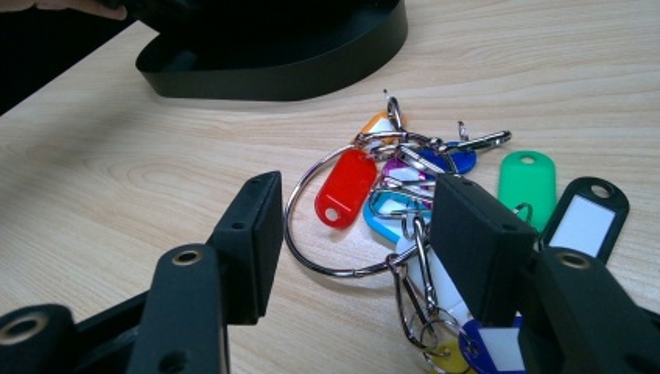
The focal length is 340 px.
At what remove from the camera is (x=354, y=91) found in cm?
24.4

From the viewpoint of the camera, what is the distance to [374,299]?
0.139m

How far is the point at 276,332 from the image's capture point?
0.468 ft

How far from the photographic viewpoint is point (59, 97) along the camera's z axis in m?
0.451

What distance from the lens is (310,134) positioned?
226 millimetres

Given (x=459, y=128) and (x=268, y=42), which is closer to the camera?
(x=459, y=128)

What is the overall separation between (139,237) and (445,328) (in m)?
0.185

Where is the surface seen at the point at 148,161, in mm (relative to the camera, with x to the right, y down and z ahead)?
(-144, -20, 269)

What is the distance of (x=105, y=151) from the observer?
0.998 feet

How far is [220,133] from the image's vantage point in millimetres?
264

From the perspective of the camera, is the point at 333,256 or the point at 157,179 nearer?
the point at 333,256

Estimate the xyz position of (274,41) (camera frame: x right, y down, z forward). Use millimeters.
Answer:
(-56, -149, 345)

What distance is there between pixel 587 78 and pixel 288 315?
19.9cm

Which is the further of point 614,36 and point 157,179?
point 157,179

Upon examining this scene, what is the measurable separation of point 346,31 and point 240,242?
283 millimetres

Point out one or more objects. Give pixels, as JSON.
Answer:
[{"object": "big steel ring", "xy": [312, 234]}]

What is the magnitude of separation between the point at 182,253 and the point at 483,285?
0.066 meters

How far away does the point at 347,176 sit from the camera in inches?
6.79
